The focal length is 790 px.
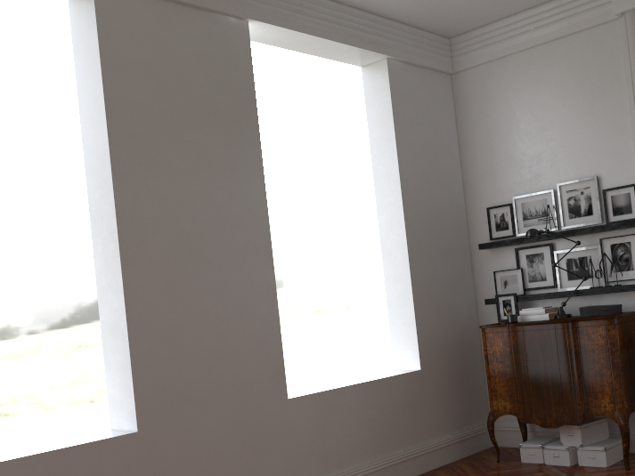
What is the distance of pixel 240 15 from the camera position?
5.81 meters

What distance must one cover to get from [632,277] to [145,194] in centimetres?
407

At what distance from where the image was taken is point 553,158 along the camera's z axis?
279 inches

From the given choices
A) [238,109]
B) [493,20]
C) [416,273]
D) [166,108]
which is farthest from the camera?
[493,20]

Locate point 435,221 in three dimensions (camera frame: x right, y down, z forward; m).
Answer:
(1.09, -0.15, 7.31)

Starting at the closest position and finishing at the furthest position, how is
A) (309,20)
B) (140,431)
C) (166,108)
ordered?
(140,431), (166,108), (309,20)

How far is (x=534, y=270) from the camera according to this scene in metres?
7.18

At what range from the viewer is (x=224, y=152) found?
5.56m

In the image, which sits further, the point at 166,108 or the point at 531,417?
the point at 531,417

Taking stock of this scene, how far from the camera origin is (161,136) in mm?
5187

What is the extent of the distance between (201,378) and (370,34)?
3.43 m

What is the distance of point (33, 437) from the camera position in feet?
50.6

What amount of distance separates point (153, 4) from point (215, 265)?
1.76 m

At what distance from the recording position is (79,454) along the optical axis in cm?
444

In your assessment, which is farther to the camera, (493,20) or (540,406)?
(493,20)

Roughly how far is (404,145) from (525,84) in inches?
49.9

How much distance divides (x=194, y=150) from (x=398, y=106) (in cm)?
242

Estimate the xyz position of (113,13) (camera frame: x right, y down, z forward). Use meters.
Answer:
(-1.27, -1.40, 5.06)

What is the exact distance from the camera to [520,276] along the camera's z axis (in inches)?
285

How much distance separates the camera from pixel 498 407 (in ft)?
22.1

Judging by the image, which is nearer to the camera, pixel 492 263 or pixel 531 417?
pixel 531 417

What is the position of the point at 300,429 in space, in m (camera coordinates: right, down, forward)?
(-0.12, 1.40, 5.70)

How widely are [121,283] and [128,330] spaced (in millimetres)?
291
